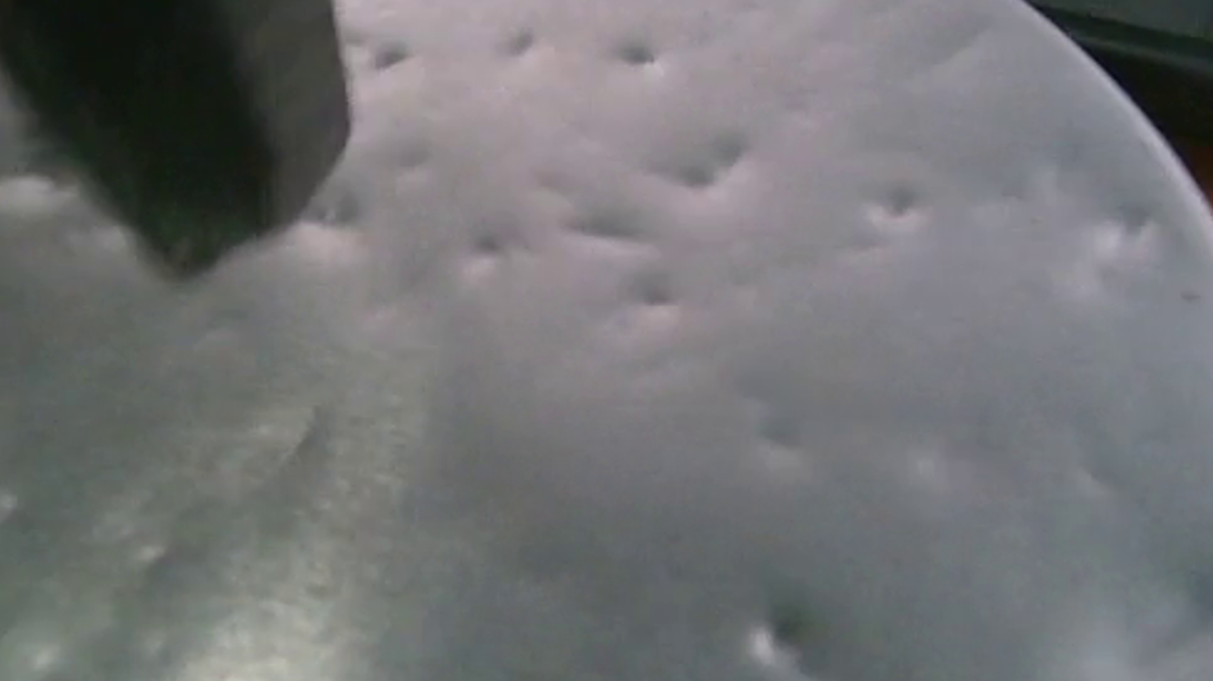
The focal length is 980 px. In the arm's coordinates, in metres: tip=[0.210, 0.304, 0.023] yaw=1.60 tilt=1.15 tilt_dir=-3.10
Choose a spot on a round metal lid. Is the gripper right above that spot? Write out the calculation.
Round metal lid: pixel (746, 393)
Where the gripper would land: (506, 549)
Error right in the image ~ 0.015 m
Error up in the image ~ -0.010 m (as if seen from straight overhead; perspective puts the point's pixel above the landing spot)
Image right, in the arm's axes = (cos(yaw), sin(yaw)) = (cos(1.60), sin(1.60)) = (-0.029, 1.000)
Image up, in the arm's axes = (-sin(yaw), cos(yaw)) = (-1.000, -0.029)
Move = error right * image right + error up * image up = 0.015 * (-0.029, 1.000) + (-0.010) * (-1.000, -0.029) = (0.010, 0.015) m
New position = tip + move = (0.210, 0.304) + (0.010, 0.015) = (0.220, 0.319) m
Length of the move = sqrt(0.010**2 + 0.015**2) = 0.018 m
Lined up (within 0.02 m)? 0.018 < 0.02, so yes
